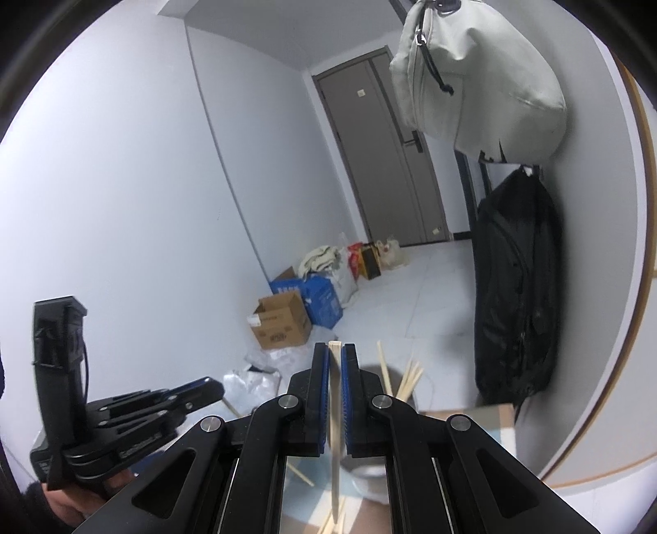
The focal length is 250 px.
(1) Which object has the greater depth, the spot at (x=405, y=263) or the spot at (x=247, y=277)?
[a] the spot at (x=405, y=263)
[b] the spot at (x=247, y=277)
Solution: a
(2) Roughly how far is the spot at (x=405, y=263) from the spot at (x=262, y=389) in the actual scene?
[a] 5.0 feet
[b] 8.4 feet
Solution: a
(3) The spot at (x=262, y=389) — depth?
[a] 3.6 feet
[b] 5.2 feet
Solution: a
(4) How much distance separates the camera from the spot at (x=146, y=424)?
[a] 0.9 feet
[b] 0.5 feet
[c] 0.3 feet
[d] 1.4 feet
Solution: c
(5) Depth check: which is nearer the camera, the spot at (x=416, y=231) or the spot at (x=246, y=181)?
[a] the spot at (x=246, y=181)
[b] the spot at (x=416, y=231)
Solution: a
